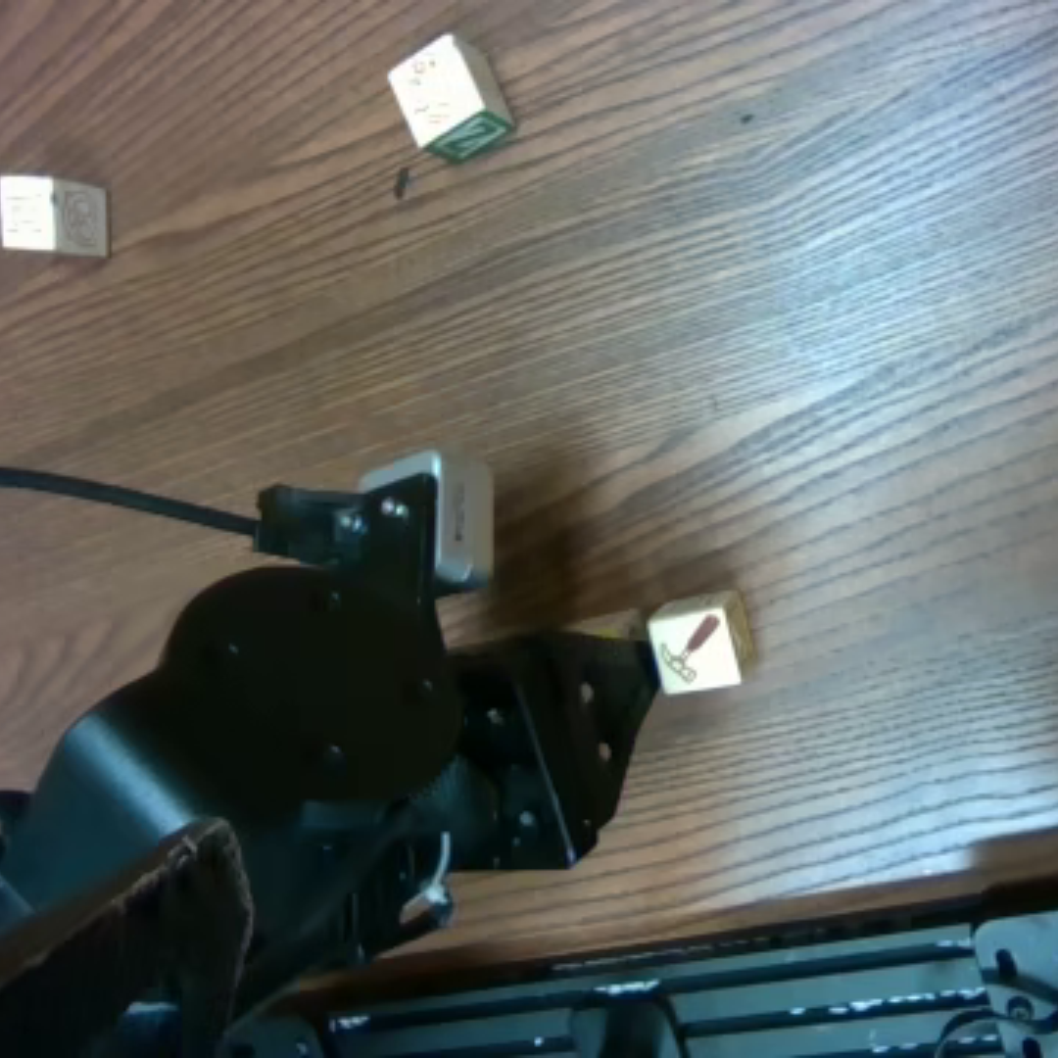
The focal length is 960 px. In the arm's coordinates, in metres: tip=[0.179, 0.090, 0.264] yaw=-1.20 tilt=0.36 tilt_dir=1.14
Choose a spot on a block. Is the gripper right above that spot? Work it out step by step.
Block: pixel (445, 83)
Spot straight below the gripper: (857, 497)
Error right in the image ≈ -0.151 m
Error up in the image ≈ 0.149 m
Image right, in the arm's axes = (cos(yaw), sin(yaw)) = (cos(-1.20), sin(-1.20)) = (0.362, -0.932)
Image up, in the arm's axes = (-sin(yaw), cos(yaw)) = (0.932, 0.362)
Move = error right × image right + error up × image up = -0.151 × (0.362, -0.932) + 0.149 × (0.932, 0.362) = (0.084, 0.195) m
Target = tip + move = (0.179, 0.090) + (0.084, 0.195) = (0.263, 0.285) m
Distance to move = √(0.084² + 0.195²) = 0.212 m
Lined up (within 0.02 m)? 0.212 ≥ 0.02, so no
